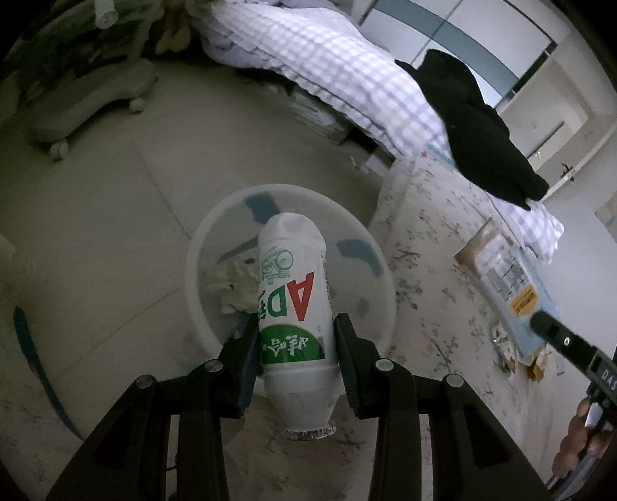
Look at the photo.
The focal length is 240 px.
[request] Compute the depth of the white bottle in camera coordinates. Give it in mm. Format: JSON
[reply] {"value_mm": 98}
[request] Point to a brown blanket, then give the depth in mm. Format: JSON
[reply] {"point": null, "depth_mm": null}
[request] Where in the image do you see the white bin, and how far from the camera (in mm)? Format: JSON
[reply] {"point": [370, 246], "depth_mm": 223}
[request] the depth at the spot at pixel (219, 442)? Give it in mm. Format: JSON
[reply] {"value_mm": 45}
